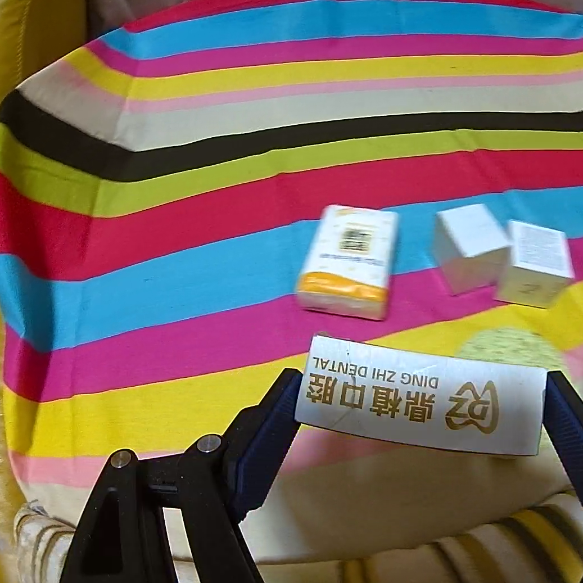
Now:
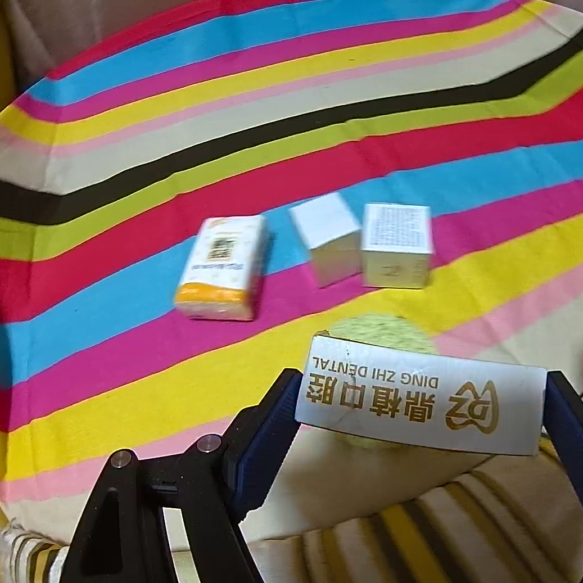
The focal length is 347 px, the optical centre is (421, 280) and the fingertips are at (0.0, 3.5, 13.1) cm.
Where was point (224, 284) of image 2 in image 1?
[363, 279]
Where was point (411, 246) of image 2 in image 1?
[554, 268]
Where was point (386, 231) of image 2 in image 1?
[532, 250]
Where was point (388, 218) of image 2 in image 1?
[532, 238]
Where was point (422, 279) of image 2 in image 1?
[551, 299]
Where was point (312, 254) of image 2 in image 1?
[448, 261]
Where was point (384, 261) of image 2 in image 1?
[527, 278]
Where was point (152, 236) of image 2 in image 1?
[250, 212]
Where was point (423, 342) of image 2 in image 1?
[556, 359]
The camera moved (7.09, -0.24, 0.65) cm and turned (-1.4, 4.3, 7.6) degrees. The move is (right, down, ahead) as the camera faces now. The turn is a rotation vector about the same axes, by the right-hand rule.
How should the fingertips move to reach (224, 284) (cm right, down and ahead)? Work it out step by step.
In image 1: (363, 279)
Lens distortion: too large to triangulate
Estimated depth ≈ 18.4 cm
Right of the camera ≈ -11.8 cm
Down from the camera ≈ 0.2 cm
Offset = (right, down, depth) - fingertips = (-11.8, 0.2, 18.4) - (0.0, 3.5, 13.1) = (-11.8, -3.3, 5.3) cm
Between the fingers? no
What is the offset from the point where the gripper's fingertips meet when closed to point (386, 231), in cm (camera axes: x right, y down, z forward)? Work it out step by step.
In image 1: (532, 250)
Lens distortion: small
Without the rotation = (532, 250) rotated by (1.4, -4.3, -7.6) degrees = (499, 230)
Shift in x = 499 - 386 = 113 px
Pixels from centre = 499 - 421 = 78 px
Depth = (focal length × move right - pixels from centre × move ahead) / shift = (347 × 7.09 - 78 × 0.65) / 113 = (2460.23 - 50.7) / 113 = 2409.53 / 113 = 21.3 cm
Right of the camera = (x - centre x) × depth / focal length = (386 - 421) × 21.3 / 347 = -2.1 cm
Down from the camera = (y - centre y) × depth / focal length = (231 - 280) × 21.3 / 347 = -3.0 cm
Offset = (right, down, depth) - fingertips = (-2.1, -3.0, 21.3) - (0.0, 3.5, 13.1) = (-2.1, -6.5, 8.2) cm
Between the fingers? no
